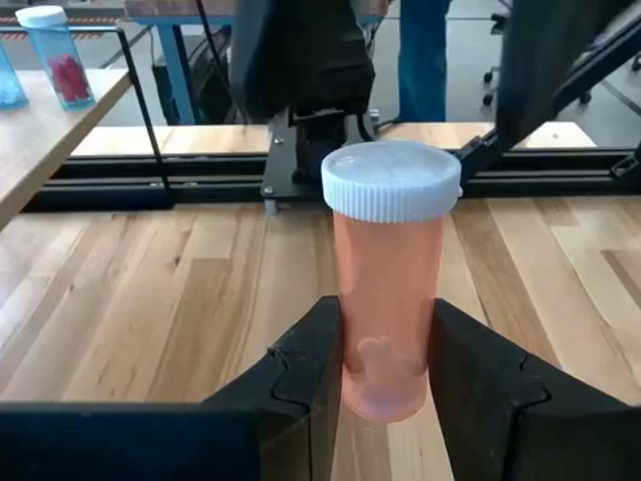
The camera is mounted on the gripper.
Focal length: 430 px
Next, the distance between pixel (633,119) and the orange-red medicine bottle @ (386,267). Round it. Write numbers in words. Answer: two hundred eighty-seven centimetres
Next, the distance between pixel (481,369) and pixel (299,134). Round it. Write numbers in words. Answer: thirty-eight centimetres
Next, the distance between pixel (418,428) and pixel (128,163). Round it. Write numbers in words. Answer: forty-one centimetres
